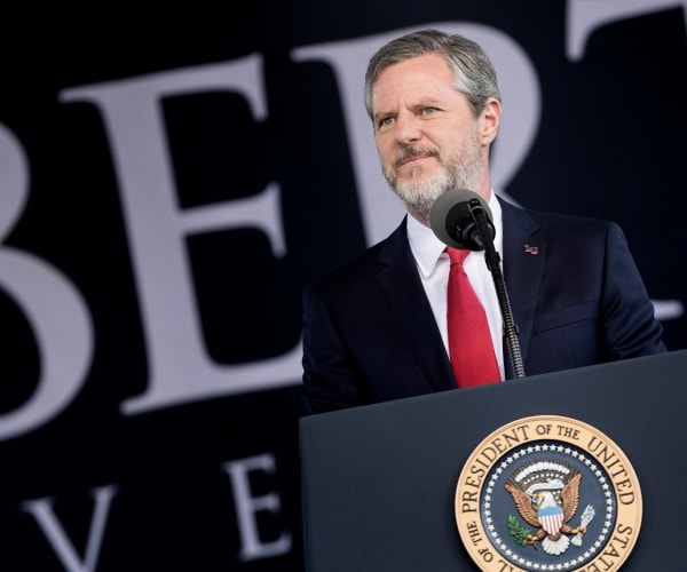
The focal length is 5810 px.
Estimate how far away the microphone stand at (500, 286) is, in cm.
895.2
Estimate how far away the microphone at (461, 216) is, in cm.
902.6
